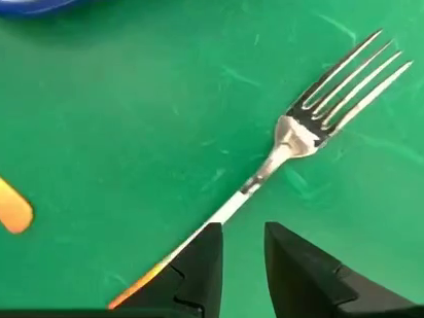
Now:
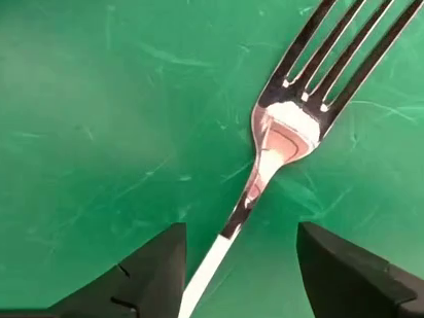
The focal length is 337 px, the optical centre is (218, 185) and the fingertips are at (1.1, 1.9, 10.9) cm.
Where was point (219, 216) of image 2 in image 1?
[241, 180]
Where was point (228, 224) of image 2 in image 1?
[245, 187]
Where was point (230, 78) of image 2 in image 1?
[269, 96]
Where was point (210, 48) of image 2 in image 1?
[262, 75]
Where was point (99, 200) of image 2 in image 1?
[169, 153]
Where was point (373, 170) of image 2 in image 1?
[347, 176]
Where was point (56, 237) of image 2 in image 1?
[136, 171]
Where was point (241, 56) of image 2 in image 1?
[280, 84]
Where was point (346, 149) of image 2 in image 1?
[333, 158]
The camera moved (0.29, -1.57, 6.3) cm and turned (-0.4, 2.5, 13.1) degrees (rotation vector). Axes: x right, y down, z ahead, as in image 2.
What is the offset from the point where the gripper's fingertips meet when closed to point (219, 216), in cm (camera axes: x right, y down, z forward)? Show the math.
Match in image 1: (241, 180)
Lens distortion: small
Corrected for the turn = (241, 180) rotated by (0.4, -2.5, -13.1) degrees = (224, 174)
Disparity in y = 174 − 216 = -42 px
Pixels from centre = 174 − 185 = -11 px
Depth = (focal length × move down − pixels from centre × move ahead) ÷ disparity = (337 × (-1.57) − (-11) × 6.3) ÷ (-42) = (-529.09 − (-69.3)) ÷ (-42) = -459.79 ÷ (-42) = 10.9 cm
Right of the camera = (x − centre x) × depth ÷ focal length = (219 − 218) × 10.9 ÷ 337 = 0.0 cm
Down from the camera = (y − centre y) × depth ÷ focal length = (216 − 185) × 10.9 ÷ 337 = 1.0 cm
From the fingertips = (right, down, depth) − fingertips = (0.0, 1.0, 10.9) − (1.1, 1.9, 10.9) = (-1.1, -0.9, 0.0) cm
Between the fingers? yes
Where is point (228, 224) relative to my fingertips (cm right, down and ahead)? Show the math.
Match in image 1: (245, 187)
Lens distortion: small
Corrected for the turn = (245, 187) rotated by (0.4, -2.5, -13.1) degrees = (230, 180)
Disparity in y = 180 − 224 = -44 px
Pixels from centre = 180 − 185 = -5 px
Depth = (focal length × move down − pixels from centre × move ahead) ÷ disparity = (337 × (-1.57) − (-5) × 6.3) ÷ (-44) = (-529.09 − (-31.5)) ÷ (-44) = -497.59 ÷ (-44) = 11.3 cm
Right of the camera = (x − centre x) × depth ÷ focal length = (228 − 218) × 11.3 ÷ 337 = 0.3 cm
Down from the camera = (y − centre y) × depth ÷ focal length = (224 − 185) × 11.3 ÷ 337 = 1.3 cm
From the fingertips = (right, down, depth) − fingertips = (0.3, 1.3, 11.3) − (1.1, 1.9, 10.9) = (-0.8, -0.6, 0.4) cm
Between the fingers? maybe
